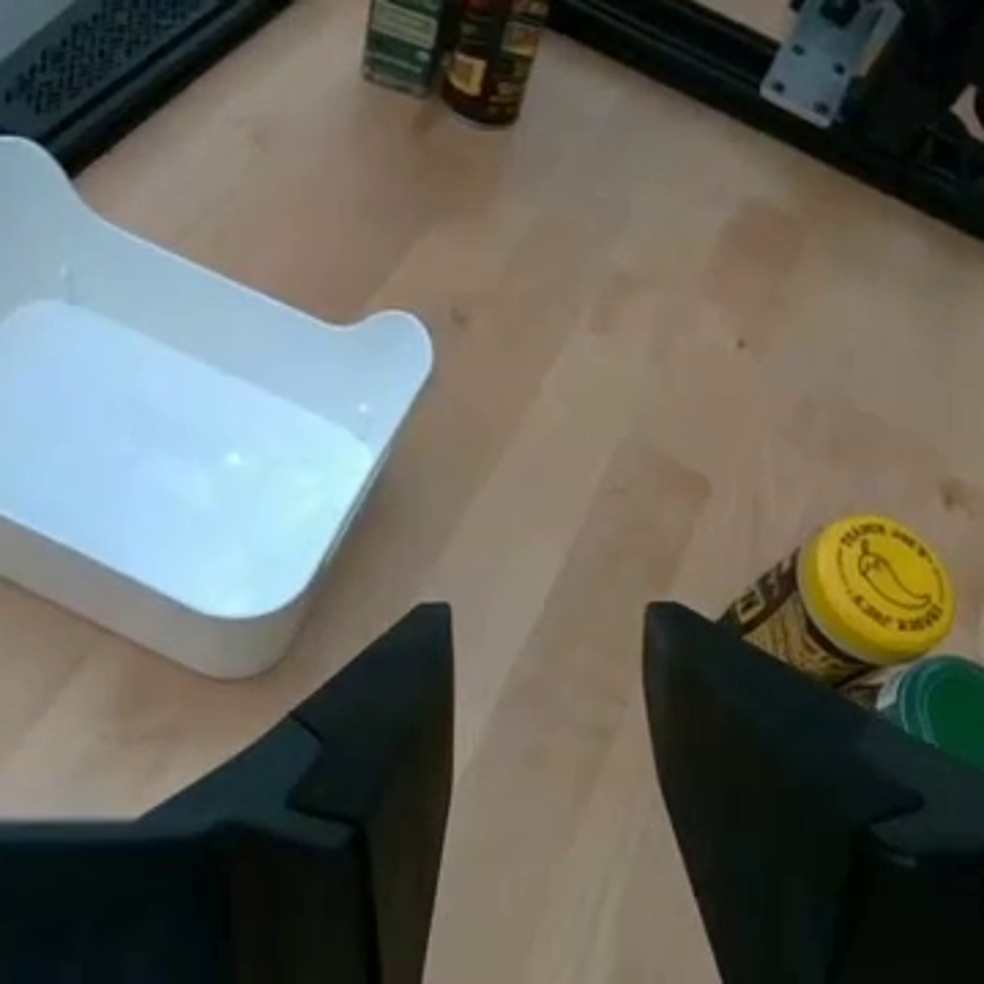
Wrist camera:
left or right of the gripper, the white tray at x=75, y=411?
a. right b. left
b. left

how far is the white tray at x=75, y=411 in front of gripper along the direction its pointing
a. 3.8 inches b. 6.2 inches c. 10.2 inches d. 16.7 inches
c. 10.2 inches

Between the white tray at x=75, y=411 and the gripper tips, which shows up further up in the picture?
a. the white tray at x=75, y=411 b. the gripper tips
a. the white tray at x=75, y=411

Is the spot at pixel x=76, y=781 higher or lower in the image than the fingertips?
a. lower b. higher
a. lower

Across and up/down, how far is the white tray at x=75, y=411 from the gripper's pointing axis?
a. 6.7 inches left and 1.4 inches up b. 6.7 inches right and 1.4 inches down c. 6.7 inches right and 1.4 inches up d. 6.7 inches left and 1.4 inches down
d. 6.7 inches left and 1.4 inches down

